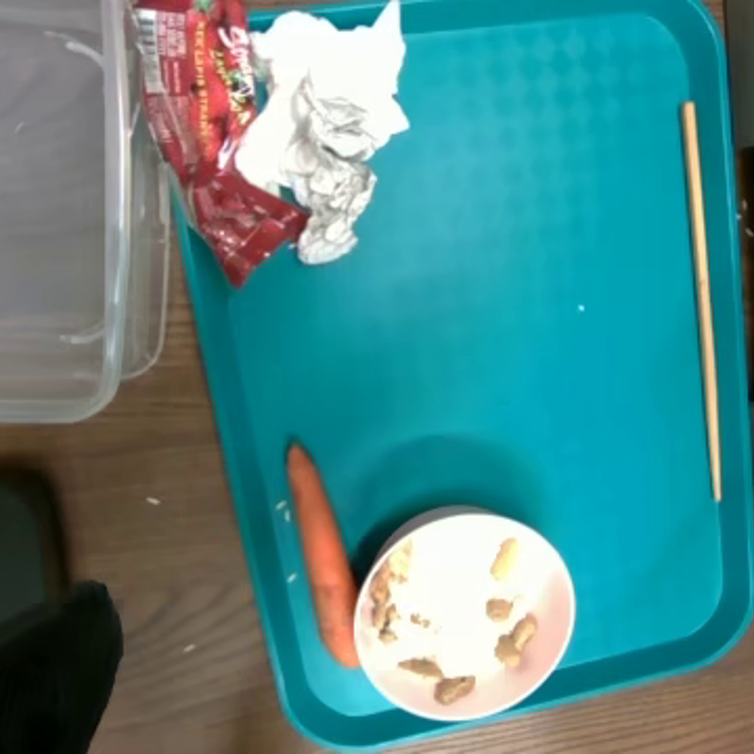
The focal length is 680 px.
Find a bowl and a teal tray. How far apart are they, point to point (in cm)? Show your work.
Bowl: pixel (453, 537), depth ~ 39.0 cm
Teal tray: pixel (472, 363), depth ~ 38.7 cm
Difference across the image ~ 10.0 cm
Depth difference = 39.0 - 38.7 = 0.3 cm
Straight-line distance = sqrt(difference across the image**2 + depth difference**2) = sqrt(10.0**2 + 0.3**2) = 10.0 cm
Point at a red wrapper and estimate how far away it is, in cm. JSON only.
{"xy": [197, 74], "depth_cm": 31.5}
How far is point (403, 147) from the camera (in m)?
0.362
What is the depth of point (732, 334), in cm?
40.0
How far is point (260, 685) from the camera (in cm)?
40.2
